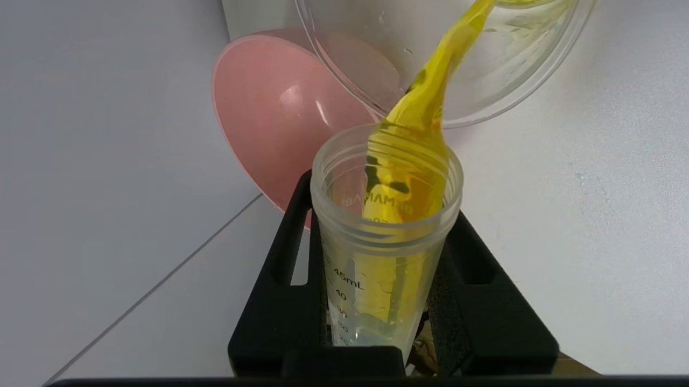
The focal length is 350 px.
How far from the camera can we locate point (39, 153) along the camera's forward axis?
22.1cm

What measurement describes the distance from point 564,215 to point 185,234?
34.0 centimetres

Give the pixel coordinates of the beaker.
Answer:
(517,69)

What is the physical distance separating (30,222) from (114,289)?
4.15 inches

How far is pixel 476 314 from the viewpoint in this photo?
70 mm

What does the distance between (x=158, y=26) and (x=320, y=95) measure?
12.7 centimetres

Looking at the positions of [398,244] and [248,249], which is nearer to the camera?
[398,244]

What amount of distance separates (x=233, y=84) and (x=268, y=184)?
0.270ft

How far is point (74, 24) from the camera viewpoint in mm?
208

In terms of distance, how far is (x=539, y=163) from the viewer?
0.22m

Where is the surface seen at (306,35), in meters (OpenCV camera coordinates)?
(-0.018, -0.080, 0.178)

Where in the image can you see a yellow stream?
[437, 73]

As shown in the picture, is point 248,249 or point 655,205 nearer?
point 655,205

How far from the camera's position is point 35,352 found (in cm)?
27.6

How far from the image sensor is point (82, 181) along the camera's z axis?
9.89 inches

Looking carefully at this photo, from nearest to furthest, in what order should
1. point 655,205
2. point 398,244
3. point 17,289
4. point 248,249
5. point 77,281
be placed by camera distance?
1. point 398,244
2. point 655,205
3. point 17,289
4. point 77,281
5. point 248,249

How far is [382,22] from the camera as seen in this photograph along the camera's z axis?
0.23 metres

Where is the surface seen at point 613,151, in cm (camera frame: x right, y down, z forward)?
(14.8, -2.1, 18.6)

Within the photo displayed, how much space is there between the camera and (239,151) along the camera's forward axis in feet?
0.87
